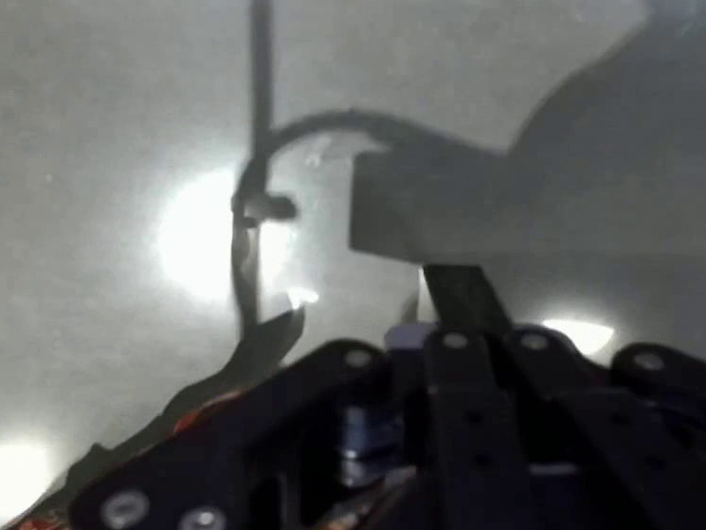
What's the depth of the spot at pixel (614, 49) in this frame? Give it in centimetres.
19.8 centimeters
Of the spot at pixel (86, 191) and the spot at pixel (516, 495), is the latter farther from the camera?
no
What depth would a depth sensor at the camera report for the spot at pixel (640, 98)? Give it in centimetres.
20.0 centimeters
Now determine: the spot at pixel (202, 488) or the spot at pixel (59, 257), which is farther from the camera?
the spot at pixel (59, 257)
